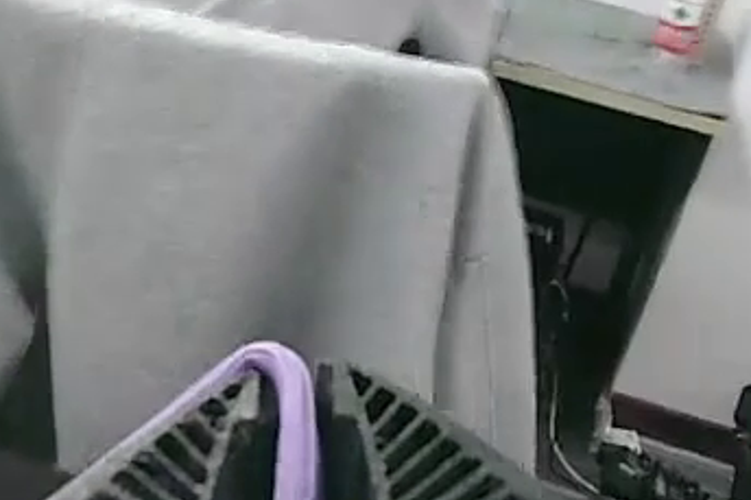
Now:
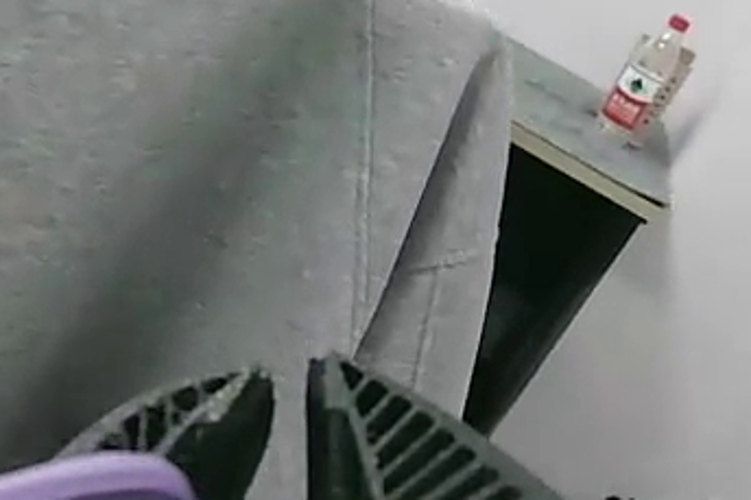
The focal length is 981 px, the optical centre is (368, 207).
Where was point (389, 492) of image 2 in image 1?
on the gripper
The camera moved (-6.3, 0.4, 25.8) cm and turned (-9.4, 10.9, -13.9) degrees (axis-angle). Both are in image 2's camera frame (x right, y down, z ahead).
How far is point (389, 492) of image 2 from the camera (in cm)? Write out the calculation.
Same point in image 1: it moves with the camera, so can't triangulate
Depth: about 10.4 cm
